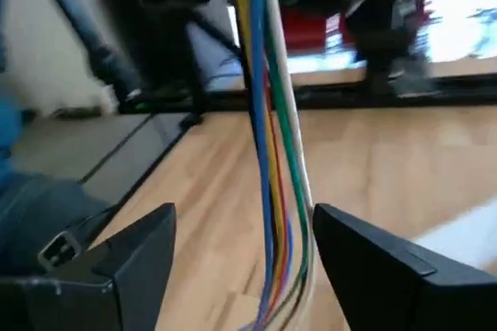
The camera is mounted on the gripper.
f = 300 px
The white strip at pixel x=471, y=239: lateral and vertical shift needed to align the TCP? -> 23.2 centimetres to the right, 11.1 centimetres down
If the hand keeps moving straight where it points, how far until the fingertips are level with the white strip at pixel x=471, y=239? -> 14.6 centimetres
